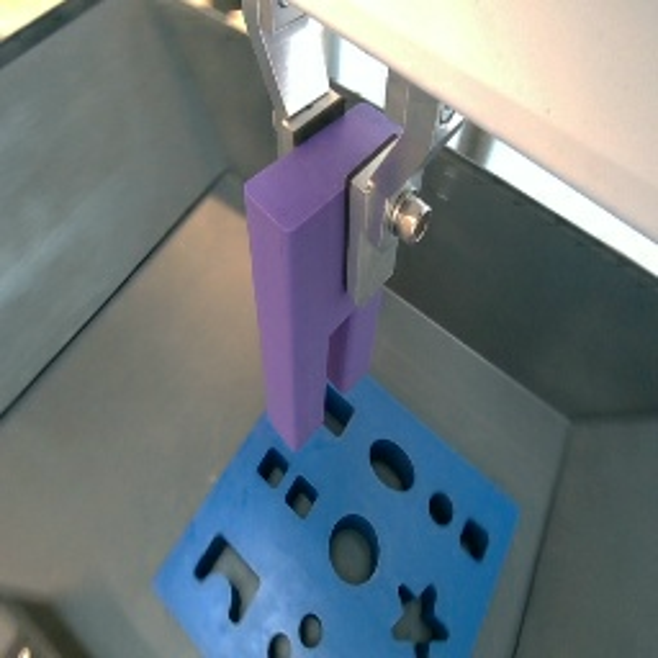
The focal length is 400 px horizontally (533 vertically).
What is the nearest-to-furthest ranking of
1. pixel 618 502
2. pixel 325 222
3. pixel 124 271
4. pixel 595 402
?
pixel 325 222
pixel 618 502
pixel 595 402
pixel 124 271

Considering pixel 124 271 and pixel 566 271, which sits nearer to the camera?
pixel 566 271

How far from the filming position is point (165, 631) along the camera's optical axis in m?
0.35

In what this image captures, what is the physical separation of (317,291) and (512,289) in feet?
1.14

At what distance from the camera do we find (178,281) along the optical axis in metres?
0.50

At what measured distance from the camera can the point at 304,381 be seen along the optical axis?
0.16 meters

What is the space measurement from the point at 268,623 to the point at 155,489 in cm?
16.1

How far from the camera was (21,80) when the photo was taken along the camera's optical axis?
1.423 ft

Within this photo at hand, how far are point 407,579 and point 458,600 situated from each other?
0.141 feet

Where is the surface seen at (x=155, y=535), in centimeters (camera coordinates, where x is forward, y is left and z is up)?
(38.5, 16.1, -15.0)

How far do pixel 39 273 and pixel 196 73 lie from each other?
0.893 feet

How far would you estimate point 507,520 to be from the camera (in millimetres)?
353

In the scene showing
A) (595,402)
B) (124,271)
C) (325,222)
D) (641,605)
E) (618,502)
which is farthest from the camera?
(124,271)

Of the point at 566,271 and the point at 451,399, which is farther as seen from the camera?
the point at 451,399

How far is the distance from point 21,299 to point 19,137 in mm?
133

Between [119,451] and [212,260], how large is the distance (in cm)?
20.2

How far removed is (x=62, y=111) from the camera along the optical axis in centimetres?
45.7

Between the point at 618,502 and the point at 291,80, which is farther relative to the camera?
the point at 618,502

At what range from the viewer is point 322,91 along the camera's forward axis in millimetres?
131

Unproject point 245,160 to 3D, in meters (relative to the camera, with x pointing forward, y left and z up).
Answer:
(0.556, 0.106, 0.175)

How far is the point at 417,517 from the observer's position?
13.84 inches

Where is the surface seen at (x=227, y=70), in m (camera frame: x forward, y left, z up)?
(0.501, 0.118, 0.244)

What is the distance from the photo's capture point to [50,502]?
39.4 cm
